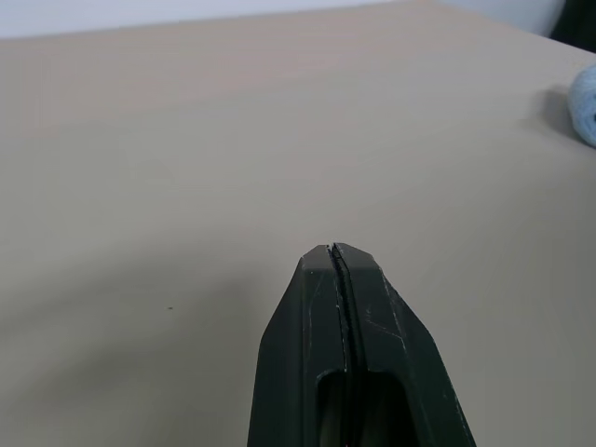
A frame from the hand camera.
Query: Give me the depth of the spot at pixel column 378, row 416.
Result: Maybe 6.1 centimeters.
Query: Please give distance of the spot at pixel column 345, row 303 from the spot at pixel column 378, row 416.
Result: ~2.0 centimeters
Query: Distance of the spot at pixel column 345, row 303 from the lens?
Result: The depth is 6.9 centimeters.
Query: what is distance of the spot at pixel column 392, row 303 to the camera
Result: It's 6.9 centimeters away.
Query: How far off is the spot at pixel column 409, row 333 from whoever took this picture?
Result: 6.4 centimeters.
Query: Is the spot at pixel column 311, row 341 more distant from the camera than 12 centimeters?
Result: no
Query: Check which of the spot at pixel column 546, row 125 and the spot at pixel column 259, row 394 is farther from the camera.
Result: My answer is the spot at pixel column 546, row 125.
